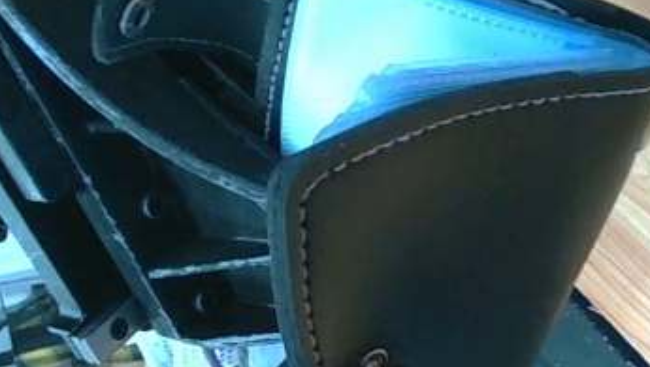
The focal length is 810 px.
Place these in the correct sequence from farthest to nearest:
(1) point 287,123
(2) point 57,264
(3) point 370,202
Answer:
(2) point 57,264
(1) point 287,123
(3) point 370,202

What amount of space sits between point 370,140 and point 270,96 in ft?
0.22

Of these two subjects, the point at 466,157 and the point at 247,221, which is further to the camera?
the point at 247,221

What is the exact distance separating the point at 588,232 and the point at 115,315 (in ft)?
0.41

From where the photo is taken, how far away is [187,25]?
0.18m

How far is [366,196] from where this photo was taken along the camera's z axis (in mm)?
111

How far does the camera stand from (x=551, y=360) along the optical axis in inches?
17.22

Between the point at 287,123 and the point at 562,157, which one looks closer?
the point at 562,157

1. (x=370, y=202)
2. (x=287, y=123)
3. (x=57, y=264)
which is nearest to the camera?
(x=370, y=202)

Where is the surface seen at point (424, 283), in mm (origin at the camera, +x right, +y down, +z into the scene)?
(16, 16, 124)

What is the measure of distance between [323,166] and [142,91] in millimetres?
81

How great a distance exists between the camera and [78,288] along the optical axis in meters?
0.20

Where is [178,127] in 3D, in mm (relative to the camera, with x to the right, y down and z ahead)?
(-30, -11, 173)

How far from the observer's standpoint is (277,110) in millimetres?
170

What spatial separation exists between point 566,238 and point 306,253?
0.05m

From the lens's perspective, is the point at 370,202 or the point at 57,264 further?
the point at 57,264

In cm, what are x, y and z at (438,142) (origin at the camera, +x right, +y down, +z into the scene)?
(1.6, -0.5, 11.2)

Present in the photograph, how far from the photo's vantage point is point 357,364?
123 mm

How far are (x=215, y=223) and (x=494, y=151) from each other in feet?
0.31

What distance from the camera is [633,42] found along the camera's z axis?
12.5 centimetres

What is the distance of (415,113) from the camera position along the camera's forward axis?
4.28 inches

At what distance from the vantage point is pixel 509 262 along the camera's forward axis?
5.09 inches

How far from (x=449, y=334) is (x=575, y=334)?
0.31 m
